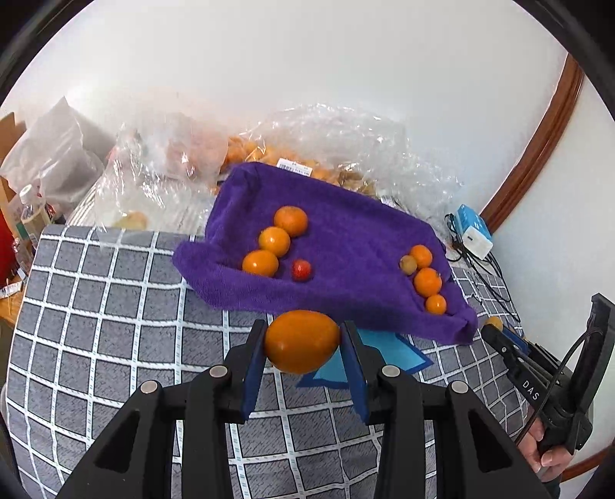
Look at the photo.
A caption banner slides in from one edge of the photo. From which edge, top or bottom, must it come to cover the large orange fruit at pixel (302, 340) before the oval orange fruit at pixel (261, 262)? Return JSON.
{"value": "bottom"}
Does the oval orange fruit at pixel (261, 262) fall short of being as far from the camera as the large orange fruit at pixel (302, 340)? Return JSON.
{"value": "no"}
